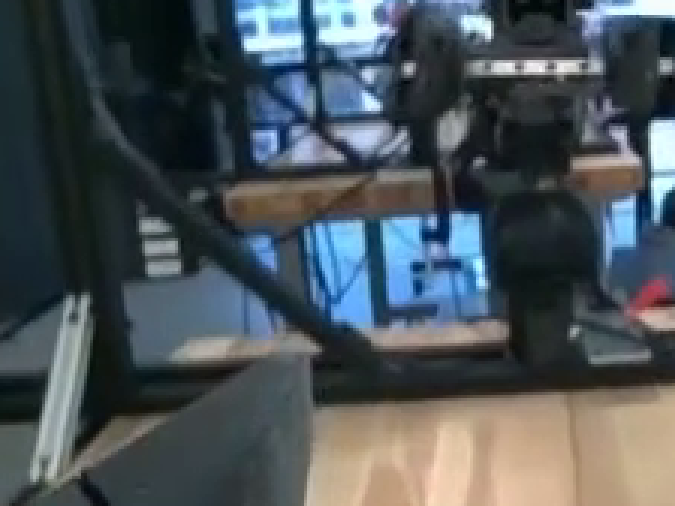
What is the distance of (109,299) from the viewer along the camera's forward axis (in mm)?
815

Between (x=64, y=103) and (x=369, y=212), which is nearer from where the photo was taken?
(x=64, y=103)

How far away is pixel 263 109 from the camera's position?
252.4cm

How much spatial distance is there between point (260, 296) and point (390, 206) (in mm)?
1013

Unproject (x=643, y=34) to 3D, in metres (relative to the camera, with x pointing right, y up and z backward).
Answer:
(0.184, 0.131, -0.568)

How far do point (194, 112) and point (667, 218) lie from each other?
1417mm

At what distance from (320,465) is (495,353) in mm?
199

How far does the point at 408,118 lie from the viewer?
0.62 meters

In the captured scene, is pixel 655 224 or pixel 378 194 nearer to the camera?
pixel 378 194

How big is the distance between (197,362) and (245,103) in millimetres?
1674

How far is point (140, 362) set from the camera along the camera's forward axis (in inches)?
36.97

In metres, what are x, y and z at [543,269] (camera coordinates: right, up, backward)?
(0.163, -0.013, -0.755)

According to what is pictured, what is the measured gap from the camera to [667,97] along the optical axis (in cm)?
58.2

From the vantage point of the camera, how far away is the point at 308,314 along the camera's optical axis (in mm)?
780

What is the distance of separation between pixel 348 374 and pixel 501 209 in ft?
0.63

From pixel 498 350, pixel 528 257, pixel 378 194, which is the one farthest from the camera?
pixel 378 194

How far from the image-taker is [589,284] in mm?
774

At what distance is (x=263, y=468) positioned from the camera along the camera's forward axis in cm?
8.8

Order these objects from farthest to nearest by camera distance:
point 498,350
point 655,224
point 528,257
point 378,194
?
point 655,224 → point 378,194 → point 498,350 → point 528,257

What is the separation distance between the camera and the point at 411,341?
91.8 cm

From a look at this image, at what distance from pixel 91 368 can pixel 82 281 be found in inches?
2.95

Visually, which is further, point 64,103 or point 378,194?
point 378,194

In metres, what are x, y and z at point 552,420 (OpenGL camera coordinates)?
(0.161, -0.124, -0.718)
